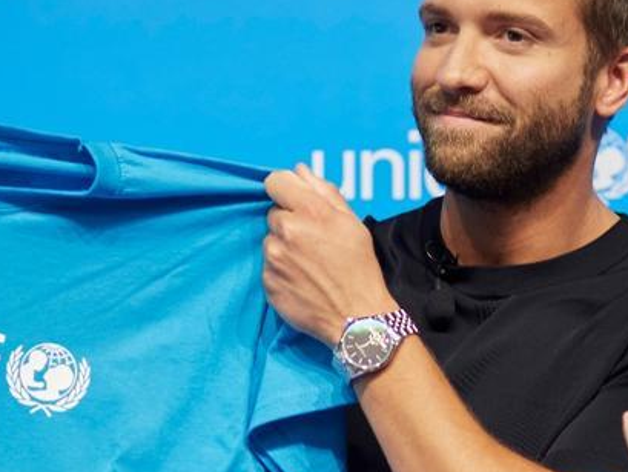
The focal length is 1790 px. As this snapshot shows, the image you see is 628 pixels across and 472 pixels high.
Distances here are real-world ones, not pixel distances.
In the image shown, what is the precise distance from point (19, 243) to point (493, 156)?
1.60ft

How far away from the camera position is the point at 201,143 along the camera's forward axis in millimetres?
2596

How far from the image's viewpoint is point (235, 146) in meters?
2.59

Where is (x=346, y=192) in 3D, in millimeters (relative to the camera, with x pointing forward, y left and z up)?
(2592, -47, 62)

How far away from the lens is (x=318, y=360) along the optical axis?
1718 millimetres

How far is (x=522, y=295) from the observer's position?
183 centimetres

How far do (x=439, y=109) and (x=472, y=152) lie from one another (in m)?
0.06

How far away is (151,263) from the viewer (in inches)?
70.0

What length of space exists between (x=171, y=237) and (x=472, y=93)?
35cm

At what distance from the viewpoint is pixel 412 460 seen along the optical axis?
62.5 inches

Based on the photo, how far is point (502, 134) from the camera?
1.86 meters

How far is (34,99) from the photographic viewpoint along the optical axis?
263cm

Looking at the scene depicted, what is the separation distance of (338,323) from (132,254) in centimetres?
25

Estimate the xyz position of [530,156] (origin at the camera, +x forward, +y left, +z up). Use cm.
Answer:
(185, -22, 8)

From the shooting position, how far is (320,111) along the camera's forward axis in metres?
2.60

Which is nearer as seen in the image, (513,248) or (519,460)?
(519,460)

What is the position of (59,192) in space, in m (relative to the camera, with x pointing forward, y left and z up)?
(1.77, 0.25, 0.04)

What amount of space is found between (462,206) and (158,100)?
808 mm

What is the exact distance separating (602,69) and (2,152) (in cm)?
65
